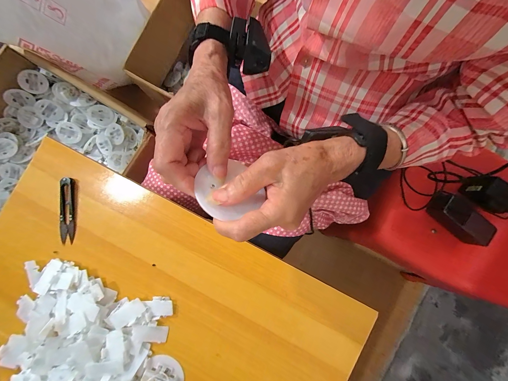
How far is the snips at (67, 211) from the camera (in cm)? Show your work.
Opposite edges: (65, 177), (65, 244)
Real size ≈ 10.7 cm
Apparent size = 244 - 177 = 67 px
Focal length ≈ 220 px
Distance = focal length * real size / apparent size = 220 * 10.7 / 67 = 35.1 cm
